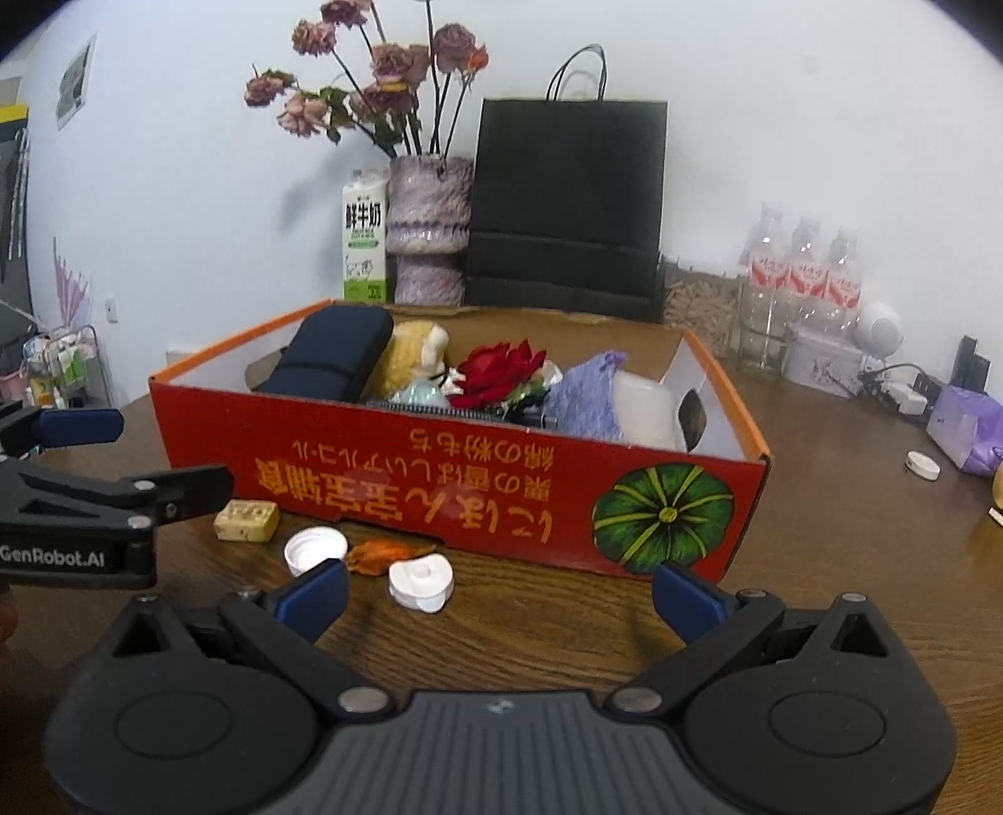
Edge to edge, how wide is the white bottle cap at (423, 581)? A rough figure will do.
Somewhere near 0.03 meters.

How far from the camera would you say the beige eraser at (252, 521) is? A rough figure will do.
Roughly 0.21 meters.

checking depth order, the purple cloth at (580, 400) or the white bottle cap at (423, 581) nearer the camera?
I'd say the white bottle cap.

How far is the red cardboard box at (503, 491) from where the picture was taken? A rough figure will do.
Close to 0.19 meters.

